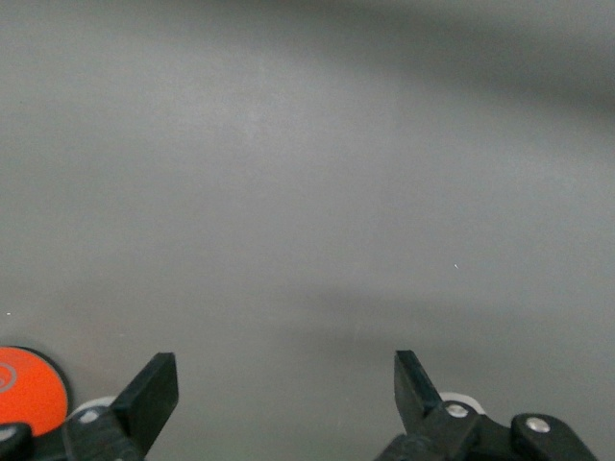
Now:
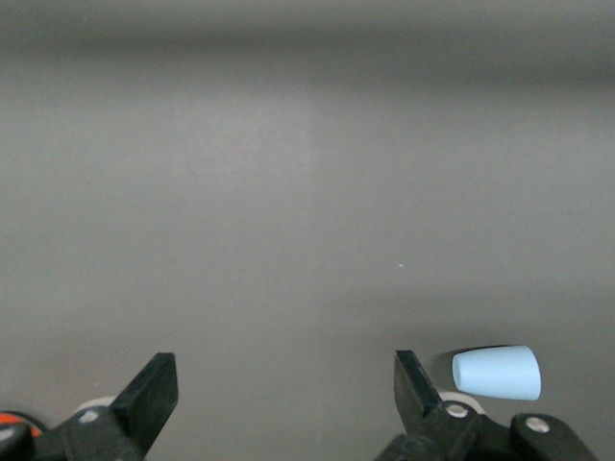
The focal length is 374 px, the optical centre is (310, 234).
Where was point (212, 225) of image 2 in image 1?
[275, 193]
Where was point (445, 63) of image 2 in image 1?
[539, 74]
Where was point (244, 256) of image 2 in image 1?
[301, 231]
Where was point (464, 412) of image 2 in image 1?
on the gripper
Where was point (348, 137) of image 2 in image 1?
[429, 129]
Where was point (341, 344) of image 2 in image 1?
[381, 333]
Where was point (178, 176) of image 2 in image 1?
[248, 136]
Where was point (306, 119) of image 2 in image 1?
[391, 103]
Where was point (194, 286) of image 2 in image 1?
[243, 252]
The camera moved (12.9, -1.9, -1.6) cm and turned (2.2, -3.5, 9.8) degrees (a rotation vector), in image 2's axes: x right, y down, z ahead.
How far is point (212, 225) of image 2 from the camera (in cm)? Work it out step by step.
Same point in image 1: (275, 193)
Lens distortion: small
Corrected for the turn = (275, 193) rotated by (-2.2, 3.5, -9.8) degrees = (293, 212)
Shift in x = 293 - 212 = 81 px
Pixels from centre = 293 - 310 = -17 px
Depth = (focal length * move right - pixels from centre * move ahead) / shift = (374 * 12.9 - (-17) * (-1.6)) / 81 = (4824.6 - 27.2) / 81 = 4797.4 / 81 = 59.2 cm
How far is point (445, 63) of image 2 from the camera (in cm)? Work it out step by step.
Same point in image 1: (539, 74)
Lens distortion: small
Corrected for the turn = (539, 74) rotated by (-2.2, 3.5, -9.8) degrees = (537, 46)
Shift in x = 537 - 445 = 92 px
Pixels from centre = 537 - 310 = 227 px
Depth = (focal length * move right - pixels from centre * move ahead) / shift = (374 * 12.9 - 227 * (-1.6)) / 92 = (4824.6 - (-363.2)) / 92 = 5187.8 / 92 = 56.4 cm
